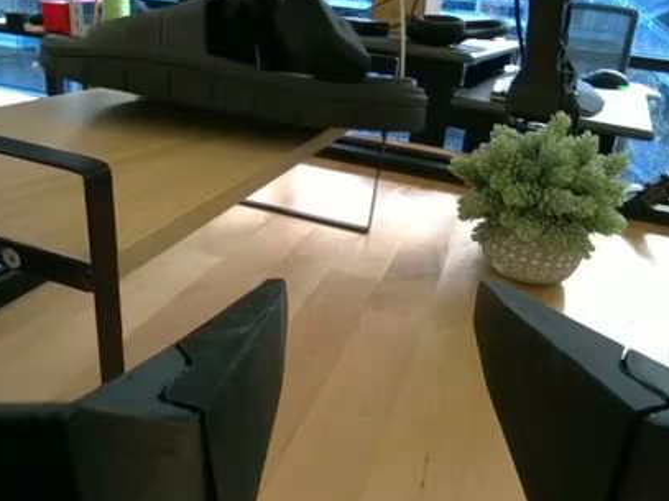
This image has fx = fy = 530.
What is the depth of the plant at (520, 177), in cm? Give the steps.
Real size ≈ 14.9 cm
Opposite edges: (450, 167), (625, 192)
Size in the image = √((625 - 450)² + (192 - 167)²) = 177 px
Distance = focal length · real size / size in the image = 530 · 14.9 / 177 = 44.6 cm
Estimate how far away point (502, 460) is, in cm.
29.5
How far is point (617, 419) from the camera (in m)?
0.061
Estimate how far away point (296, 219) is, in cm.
57.3
